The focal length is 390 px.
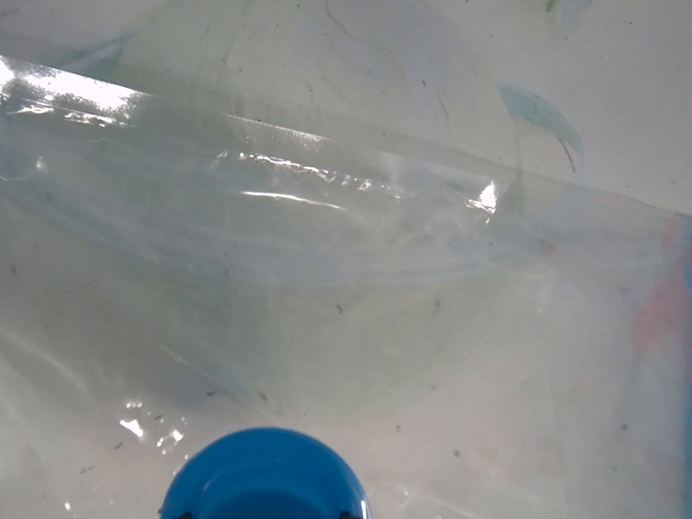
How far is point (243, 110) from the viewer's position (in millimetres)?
162

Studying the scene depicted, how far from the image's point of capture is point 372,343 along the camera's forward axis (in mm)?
172

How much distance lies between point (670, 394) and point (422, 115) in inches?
7.16

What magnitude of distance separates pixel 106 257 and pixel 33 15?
9.2 cm

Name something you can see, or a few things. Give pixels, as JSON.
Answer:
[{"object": "valve cap", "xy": [261, 471]}]

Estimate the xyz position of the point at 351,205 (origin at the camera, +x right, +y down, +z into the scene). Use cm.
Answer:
(0.1, -2.2, 17.6)

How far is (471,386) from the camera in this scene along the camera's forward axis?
0.616 feet

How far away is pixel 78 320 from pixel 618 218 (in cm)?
25.7

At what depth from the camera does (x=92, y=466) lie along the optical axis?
0.125 m

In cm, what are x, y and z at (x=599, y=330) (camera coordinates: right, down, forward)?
(12.0, 3.3, 21.6)

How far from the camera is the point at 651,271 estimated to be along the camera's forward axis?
23.3 centimetres

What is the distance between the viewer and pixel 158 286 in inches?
5.56

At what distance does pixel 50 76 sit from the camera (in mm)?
134

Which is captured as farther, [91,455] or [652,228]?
[652,228]

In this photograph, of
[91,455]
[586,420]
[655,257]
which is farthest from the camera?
[655,257]

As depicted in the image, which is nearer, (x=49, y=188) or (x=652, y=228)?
(x=49, y=188)

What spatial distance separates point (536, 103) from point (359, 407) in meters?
0.164

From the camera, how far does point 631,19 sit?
0.249 metres
